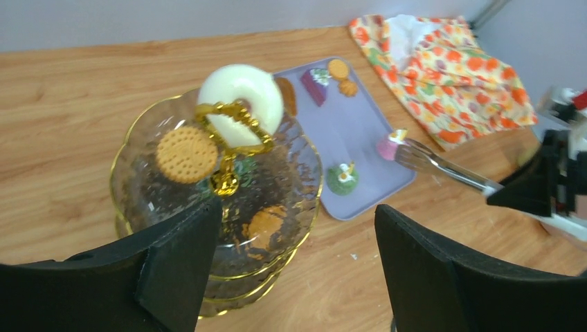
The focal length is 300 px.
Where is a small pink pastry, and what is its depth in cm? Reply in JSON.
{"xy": [387, 144], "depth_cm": 50.3}
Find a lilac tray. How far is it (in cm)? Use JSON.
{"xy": [345, 126], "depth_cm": 58.8}
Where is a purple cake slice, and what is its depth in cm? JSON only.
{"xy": [314, 77], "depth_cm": 56.7}
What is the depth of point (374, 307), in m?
0.48
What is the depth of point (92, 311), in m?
0.06
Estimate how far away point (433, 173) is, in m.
0.48
